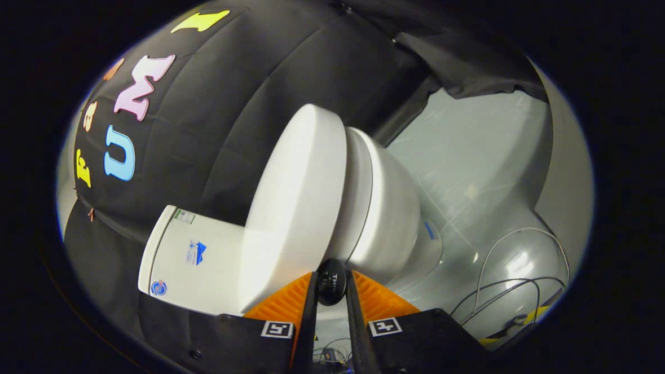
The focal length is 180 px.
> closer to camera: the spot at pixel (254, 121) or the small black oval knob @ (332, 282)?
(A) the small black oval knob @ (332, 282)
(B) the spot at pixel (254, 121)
(A) the small black oval knob @ (332, 282)
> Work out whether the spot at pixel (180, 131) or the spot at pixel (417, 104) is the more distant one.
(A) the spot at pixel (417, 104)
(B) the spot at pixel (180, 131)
(A) the spot at pixel (417, 104)
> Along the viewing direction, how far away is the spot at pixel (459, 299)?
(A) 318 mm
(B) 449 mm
(A) 318 mm
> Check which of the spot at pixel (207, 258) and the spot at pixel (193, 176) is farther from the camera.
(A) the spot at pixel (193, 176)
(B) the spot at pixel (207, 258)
(A) the spot at pixel (193, 176)
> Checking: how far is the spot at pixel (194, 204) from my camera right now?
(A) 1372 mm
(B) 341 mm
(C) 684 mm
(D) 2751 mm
(C) 684 mm
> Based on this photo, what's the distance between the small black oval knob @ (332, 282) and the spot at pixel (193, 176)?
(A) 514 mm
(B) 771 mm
(B) 771 mm
